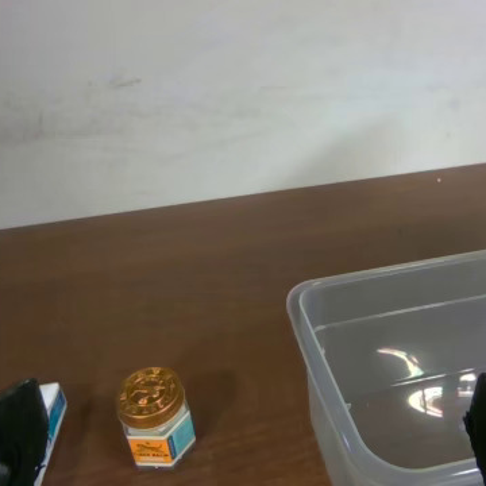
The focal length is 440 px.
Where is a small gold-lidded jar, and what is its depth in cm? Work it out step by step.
Location: (154, 412)
Opposite edges: (124, 426), (188, 410)
Size in the image = √((188 − 124)² + (426 − 410)²) = 66 px
Actual size ≈ 3.7 cm
Depth = focal length × actual size ÷ size in the image = 440 × 3.7 ÷ 66 = 24.7 cm
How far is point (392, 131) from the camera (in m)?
0.63
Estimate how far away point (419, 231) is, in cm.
50.9
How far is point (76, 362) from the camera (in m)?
0.36
